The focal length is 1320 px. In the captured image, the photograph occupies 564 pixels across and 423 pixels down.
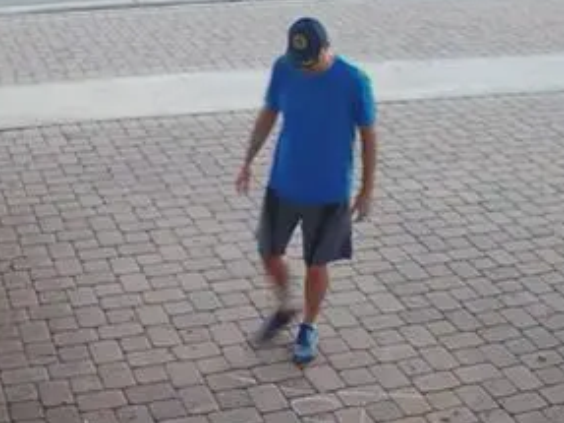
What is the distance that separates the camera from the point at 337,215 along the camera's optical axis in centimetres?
676

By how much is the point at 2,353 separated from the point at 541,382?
277 centimetres

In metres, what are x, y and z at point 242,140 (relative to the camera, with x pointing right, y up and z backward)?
(-0.31, 0.55, -10.39)

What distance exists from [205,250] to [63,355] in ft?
5.19

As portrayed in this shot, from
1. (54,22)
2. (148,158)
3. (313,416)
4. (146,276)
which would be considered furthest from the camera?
(54,22)

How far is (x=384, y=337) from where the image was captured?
7.19 metres

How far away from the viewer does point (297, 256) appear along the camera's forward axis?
8.11 meters

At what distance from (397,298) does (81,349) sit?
189 cm

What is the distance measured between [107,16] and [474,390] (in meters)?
9.35

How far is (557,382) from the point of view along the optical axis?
6810 millimetres

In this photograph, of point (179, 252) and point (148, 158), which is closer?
point (179, 252)

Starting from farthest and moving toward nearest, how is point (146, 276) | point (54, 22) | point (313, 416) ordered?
1. point (54, 22)
2. point (146, 276)
3. point (313, 416)

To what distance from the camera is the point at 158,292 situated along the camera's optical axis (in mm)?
7620

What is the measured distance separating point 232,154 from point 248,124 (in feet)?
2.65

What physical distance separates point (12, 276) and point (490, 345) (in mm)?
2792

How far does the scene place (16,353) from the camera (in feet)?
22.5

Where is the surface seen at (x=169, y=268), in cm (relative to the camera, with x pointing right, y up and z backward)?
(-67, -34, -794)

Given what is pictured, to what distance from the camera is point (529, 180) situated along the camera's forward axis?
9732 millimetres

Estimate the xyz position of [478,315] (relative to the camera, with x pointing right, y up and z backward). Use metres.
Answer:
(1.09, -0.58, -7.50)

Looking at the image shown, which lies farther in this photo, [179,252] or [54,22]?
[54,22]

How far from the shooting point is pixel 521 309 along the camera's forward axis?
7.61 m

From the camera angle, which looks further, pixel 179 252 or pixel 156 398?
pixel 179 252

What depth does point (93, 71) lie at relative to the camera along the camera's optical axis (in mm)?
12438
